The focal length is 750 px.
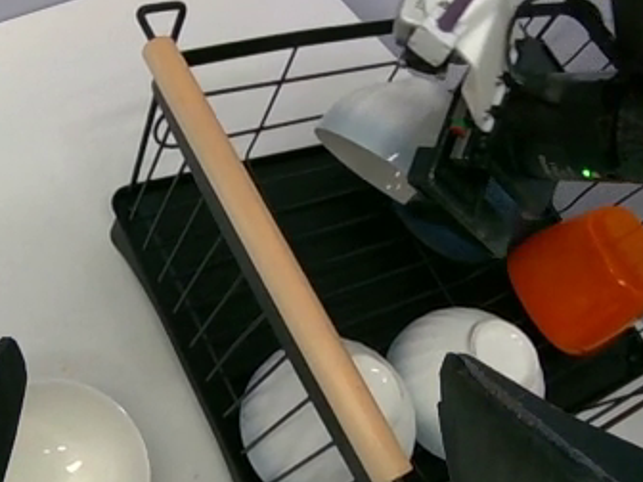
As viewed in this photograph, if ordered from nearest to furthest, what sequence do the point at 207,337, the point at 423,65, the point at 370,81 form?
the point at 423,65 → the point at 207,337 → the point at 370,81

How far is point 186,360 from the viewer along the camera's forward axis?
0.52 meters

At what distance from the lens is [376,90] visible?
0.50 metres

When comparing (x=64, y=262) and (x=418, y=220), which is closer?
(x=64, y=262)

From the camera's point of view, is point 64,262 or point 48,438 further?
point 64,262

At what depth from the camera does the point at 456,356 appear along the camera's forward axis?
0.14 meters

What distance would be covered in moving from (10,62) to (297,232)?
0.28 metres

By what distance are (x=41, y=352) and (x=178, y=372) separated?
0.330 ft

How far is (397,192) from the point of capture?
0.50 metres

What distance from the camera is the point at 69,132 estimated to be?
24.17 inches

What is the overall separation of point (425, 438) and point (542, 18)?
406 millimetres

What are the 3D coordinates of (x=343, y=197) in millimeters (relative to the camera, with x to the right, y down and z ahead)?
(18, -37, 658)

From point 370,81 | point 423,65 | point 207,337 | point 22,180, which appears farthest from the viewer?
point 370,81

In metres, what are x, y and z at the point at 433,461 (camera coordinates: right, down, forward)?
(0.082, 0.163, 0.552)

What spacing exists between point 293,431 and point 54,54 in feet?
1.33

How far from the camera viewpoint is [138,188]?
575 millimetres

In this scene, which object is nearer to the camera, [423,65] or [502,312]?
[423,65]

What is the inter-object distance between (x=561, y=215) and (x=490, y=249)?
1.100ft

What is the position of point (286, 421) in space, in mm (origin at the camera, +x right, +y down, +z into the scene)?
(-22, 111, 454)

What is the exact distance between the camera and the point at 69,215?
57.6 centimetres

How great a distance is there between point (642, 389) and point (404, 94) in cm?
38.5

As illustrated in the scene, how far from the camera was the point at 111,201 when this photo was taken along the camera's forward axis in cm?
55.5

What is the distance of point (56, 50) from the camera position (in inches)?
25.64
